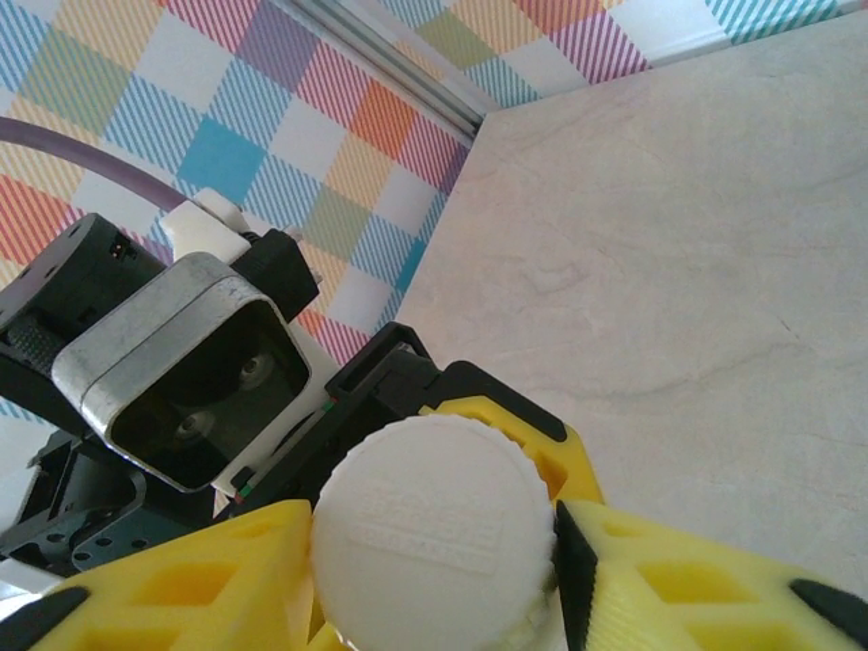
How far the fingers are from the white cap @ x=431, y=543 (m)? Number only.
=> 0.011
